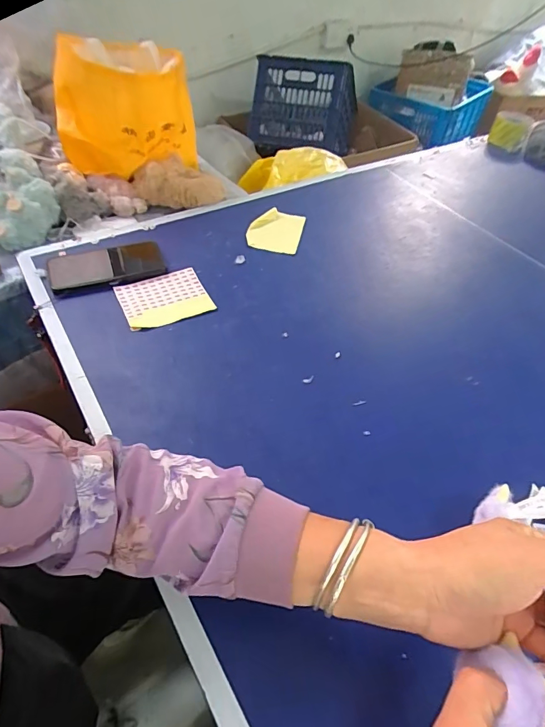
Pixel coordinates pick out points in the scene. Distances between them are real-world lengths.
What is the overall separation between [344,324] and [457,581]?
1.310 ft

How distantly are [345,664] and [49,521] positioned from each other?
259mm

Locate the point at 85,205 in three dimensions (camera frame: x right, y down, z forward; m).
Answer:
(-0.319, -0.269, 0.709)

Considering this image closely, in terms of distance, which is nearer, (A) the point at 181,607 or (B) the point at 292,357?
(A) the point at 181,607

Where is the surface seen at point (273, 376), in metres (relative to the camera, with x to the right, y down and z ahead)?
(0.001, 0.016, 0.522)

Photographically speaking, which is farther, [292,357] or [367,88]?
[367,88]

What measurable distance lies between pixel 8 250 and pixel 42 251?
84 millimetres

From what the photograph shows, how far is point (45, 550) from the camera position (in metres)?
0.280

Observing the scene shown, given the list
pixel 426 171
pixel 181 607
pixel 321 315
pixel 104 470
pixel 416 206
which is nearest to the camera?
pixel 104 470

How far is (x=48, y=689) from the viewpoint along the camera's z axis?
372 millimetres

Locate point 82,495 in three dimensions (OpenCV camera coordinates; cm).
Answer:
(-12.7, 8.7, 27.6)

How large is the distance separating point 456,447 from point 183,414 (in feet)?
1.046

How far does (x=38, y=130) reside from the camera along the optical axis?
74.8 centimetres

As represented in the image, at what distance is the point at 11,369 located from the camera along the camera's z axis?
717 mm

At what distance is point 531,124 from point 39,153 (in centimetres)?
112.0

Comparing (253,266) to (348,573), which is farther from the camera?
(253,266)

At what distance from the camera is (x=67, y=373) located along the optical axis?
491 mm

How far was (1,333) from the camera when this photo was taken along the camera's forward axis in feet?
2.194

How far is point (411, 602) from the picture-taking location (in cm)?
25.0

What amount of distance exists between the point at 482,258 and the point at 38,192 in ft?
2.407

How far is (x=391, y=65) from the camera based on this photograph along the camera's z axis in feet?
5.943

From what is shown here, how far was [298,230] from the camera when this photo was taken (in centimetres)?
73.5

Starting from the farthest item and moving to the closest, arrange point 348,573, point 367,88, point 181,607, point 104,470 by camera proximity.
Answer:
point 367,88, point 181,607, point 104,470, point 348,573
